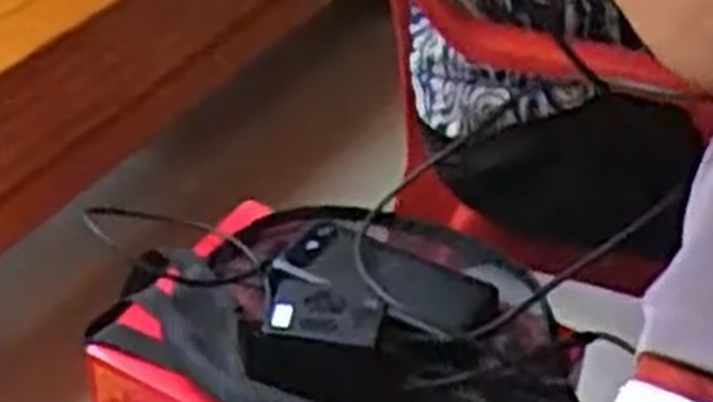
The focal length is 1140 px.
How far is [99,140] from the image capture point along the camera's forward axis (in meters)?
1.165

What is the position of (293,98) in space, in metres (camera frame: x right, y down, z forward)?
(-0.075, -0.122, 1.343)

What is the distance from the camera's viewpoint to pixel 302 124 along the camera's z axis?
4.418ft

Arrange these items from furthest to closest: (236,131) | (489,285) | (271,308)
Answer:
(236,131), (489,285), (271,308)

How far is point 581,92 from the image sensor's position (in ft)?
2.580

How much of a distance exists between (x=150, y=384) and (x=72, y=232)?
35.6cm

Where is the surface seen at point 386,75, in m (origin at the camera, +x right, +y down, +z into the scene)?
(0.033, -0.148, 1.348)

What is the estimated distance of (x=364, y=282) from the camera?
772 mm

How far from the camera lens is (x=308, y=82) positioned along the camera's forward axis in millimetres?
1333

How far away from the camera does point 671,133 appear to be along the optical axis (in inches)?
31.34

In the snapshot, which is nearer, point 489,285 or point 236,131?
point 489,285

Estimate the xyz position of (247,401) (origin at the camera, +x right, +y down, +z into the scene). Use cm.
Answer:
(-6.8, 12.4, 70.7)

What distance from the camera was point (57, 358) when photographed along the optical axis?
108.9 cm

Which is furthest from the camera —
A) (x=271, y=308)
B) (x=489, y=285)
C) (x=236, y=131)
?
(x=236, y=131)

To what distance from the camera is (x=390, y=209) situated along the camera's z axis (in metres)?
0.862

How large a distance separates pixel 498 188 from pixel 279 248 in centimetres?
16.9

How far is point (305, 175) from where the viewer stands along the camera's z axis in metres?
1.366

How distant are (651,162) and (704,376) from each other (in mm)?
341

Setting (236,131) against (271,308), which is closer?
(271,308)

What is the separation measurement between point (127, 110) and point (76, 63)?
126 mm

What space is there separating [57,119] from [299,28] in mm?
344

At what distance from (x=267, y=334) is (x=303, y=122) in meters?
0.640
